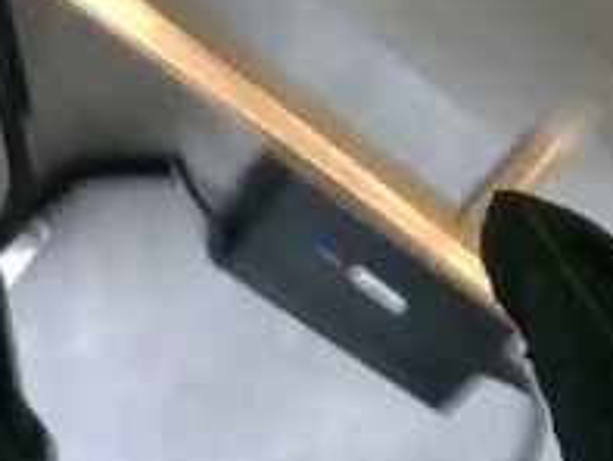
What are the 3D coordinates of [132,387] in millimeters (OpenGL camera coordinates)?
(-120, -110, -706)

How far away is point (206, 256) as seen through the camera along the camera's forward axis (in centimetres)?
66.4

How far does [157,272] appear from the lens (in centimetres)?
66.9

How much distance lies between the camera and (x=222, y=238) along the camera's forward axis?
66.2 centimetres

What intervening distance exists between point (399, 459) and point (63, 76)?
1.188ft

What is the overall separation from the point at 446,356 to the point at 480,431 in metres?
0.07

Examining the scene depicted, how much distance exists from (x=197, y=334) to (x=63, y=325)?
9.1cm

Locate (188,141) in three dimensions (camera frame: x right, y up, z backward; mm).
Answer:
(-72, 54, -628)

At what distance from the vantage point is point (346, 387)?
724 millimetres

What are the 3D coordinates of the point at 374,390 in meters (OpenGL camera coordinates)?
(0.043, -0.109, -0.728)

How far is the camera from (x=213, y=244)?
0.66 metres

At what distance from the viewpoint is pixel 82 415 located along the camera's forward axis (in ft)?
2.33

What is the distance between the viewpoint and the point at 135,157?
629mm

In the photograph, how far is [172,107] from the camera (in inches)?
24.42

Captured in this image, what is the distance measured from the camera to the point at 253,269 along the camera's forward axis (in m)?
0.67
